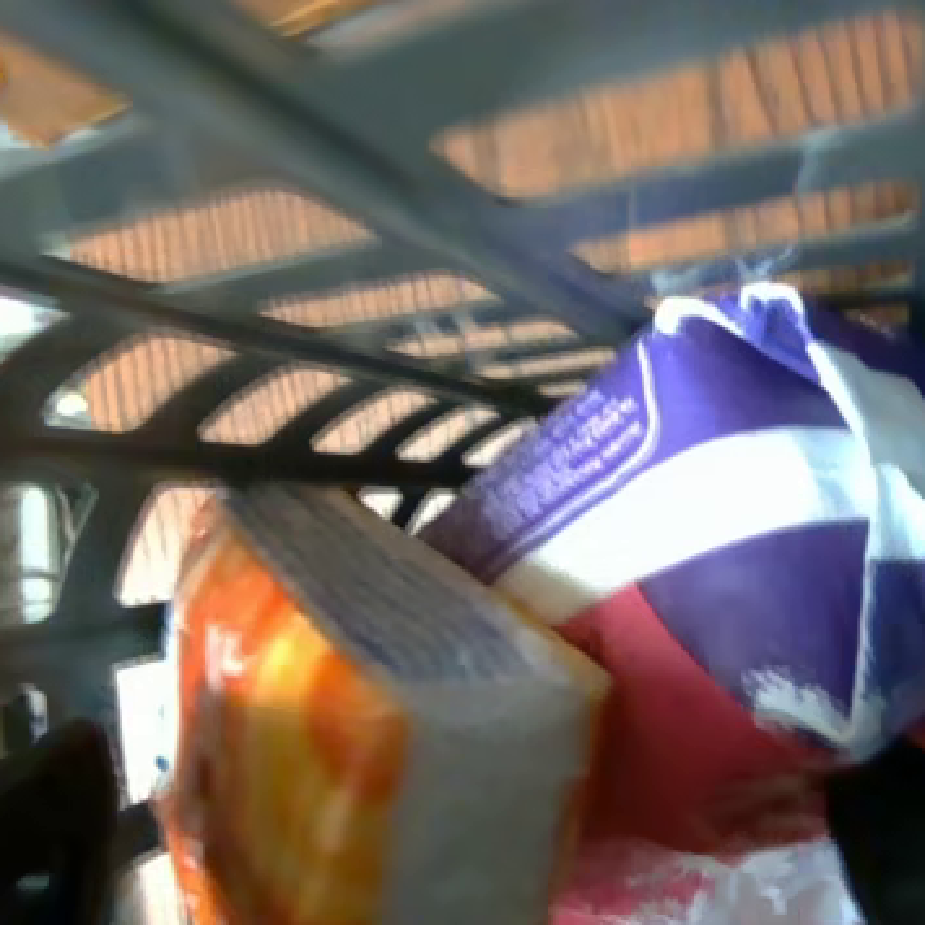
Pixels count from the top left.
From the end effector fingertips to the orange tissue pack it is 3 centimeters.
